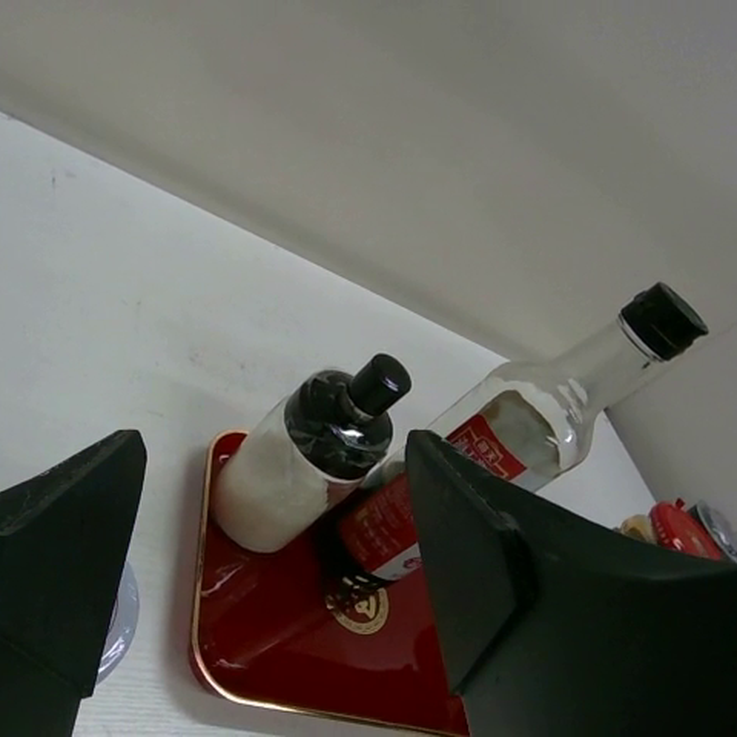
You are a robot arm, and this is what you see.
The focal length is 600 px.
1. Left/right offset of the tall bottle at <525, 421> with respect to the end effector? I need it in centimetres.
Measured left/right from the fingertips, the tall bottle at <525, 421> sits 12.0 cm right.
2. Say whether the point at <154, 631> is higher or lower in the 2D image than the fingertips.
The point at <154, 631> is lower in the 2D image.
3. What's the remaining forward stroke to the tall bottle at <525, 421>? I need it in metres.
Projected onto the approach axis, the distance from the fingertips to the tall bottle at <525, 421> comes to 0.088 m.
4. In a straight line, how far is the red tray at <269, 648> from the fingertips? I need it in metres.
The red tray at <269, 648> lies roughly 0.224 m from the fingertips.
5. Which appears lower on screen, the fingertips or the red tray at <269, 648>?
The red tray at <269, 648> is lower in the photo.
